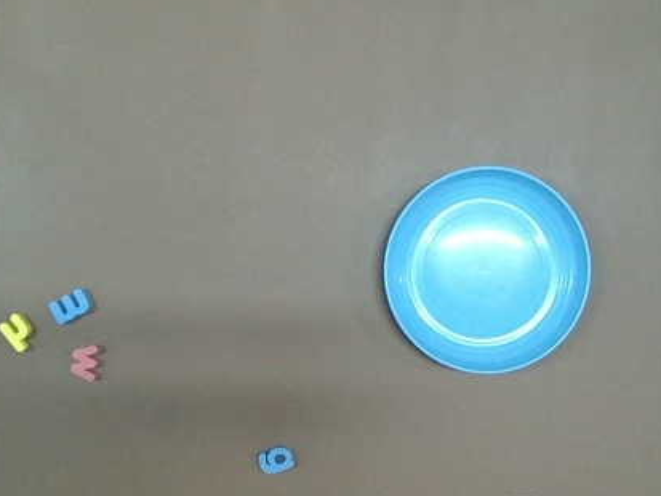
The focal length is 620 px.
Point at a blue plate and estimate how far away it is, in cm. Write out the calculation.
Position in the image: (485, 256)
Endpoints: (384, 269), (589, 269)
Size in the image = 589 - 384 = 205 px
Actual size ≈ 19.5 cm
Distance from the camera = focal length × actual size / size in the image = 620 × 19.5 / 205 = 59.0 cm
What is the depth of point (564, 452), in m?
0.620
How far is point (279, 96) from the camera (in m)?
0.599
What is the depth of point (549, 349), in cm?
58.9
